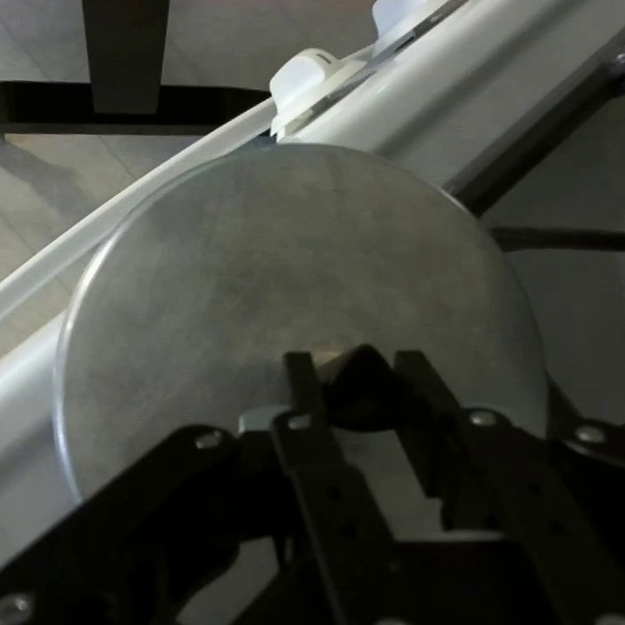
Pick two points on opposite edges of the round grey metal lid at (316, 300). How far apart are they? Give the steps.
Physical size ≈ 13.7 cm
Edge pixels: (62, 337), (511, 273)
Apparent size = √((511 - 62)² + (337 - 273)²) = 454 px
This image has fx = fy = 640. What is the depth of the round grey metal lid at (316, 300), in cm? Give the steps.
Distance = focal length × physical size / apparent size = 640 × 13.7 / 454 = 19.3 cm
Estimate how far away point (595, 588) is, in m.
0.075
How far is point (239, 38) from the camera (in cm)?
122.2
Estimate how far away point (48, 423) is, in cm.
20.9
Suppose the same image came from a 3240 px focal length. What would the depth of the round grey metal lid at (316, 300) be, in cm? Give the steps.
Distance = focal length × physical size / apparent size = 3240 × 13.7 / 454 = 97.8 cm
